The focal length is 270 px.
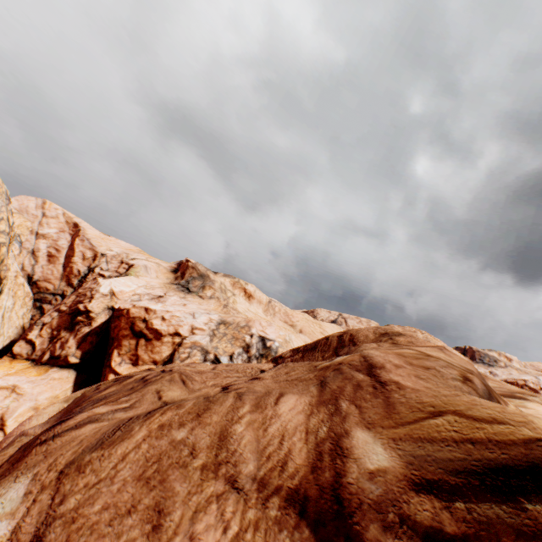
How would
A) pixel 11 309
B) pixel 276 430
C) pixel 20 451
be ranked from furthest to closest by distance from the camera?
pixel 11 309
pixel 20 451
pixel 276 430

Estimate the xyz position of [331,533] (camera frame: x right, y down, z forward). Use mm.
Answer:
(906, 3922, 4055)

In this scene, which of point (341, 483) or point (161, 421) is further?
point (161, 421)

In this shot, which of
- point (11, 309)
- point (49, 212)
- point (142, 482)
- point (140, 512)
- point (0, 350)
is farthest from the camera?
point (49, 212)

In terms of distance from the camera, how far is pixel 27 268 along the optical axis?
113ft

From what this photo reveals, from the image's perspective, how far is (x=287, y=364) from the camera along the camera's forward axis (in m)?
9.49

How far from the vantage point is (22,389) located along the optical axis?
71.6 ft

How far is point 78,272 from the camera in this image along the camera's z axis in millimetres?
34500

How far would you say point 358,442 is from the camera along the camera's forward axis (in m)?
5.05

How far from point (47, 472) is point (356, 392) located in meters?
6.36

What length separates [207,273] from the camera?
132 ft

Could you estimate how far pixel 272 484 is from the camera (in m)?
4.59

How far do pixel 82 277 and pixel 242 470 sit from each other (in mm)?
37879

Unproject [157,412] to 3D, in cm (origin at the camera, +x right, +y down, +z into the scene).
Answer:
(-259, 320, 615)

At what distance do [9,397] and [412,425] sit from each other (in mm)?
28820

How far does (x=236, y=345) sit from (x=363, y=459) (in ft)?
70.9

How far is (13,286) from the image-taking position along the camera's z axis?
1144 inches

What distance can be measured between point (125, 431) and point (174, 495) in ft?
6.14

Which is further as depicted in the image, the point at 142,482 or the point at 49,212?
the point at 49,212

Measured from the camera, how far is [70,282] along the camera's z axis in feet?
112

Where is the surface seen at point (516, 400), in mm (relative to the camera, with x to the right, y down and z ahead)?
(7951, 4189, 8789)

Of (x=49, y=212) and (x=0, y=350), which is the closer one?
(x=0, y=350)

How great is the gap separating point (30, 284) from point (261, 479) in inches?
1645
